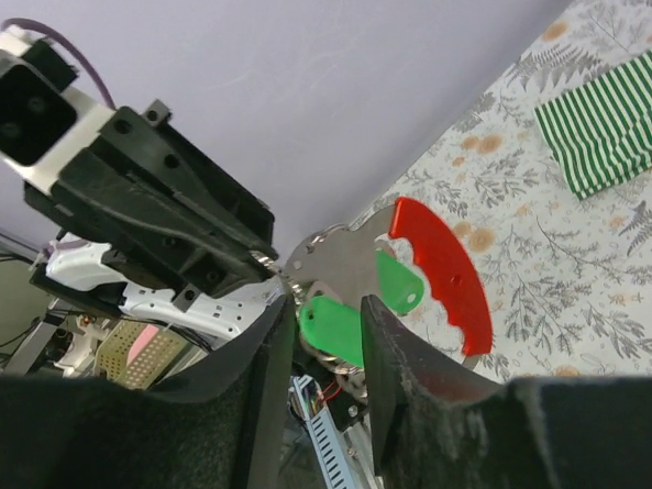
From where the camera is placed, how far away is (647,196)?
47.3 cm

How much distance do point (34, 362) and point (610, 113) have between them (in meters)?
0.998

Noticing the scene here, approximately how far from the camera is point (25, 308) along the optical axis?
6.749 ft

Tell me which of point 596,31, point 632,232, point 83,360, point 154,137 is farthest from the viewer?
point 83,360

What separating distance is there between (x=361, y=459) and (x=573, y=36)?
718 millimetres

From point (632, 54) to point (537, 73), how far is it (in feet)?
0.446

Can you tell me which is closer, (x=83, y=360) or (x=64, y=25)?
(x=64, y=25)

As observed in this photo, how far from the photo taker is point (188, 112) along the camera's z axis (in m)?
0.698

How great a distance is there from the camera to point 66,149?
22.9cm

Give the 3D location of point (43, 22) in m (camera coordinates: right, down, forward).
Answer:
(-0.381, -0.299, 0.580)

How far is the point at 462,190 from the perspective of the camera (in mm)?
672

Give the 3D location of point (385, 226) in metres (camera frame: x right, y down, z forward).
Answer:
(0.025, -0.007, 0.179)

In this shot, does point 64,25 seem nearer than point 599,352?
No

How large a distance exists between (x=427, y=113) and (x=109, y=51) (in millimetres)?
549

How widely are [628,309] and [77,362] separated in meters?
1.414

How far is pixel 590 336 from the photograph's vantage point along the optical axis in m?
0.437

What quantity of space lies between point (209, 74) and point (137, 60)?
0.104 metres

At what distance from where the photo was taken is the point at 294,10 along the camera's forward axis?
0.667m

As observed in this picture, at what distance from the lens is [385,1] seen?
0.701 metres

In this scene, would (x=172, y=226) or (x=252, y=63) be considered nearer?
(x=172, y=226)

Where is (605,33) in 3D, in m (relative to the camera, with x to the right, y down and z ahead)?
(0.422, -0.319, 0.641)

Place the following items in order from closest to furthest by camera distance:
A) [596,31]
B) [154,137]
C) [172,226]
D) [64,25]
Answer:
[172,226]
[154,137]
[64,25]
[596,31]

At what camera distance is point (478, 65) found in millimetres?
807
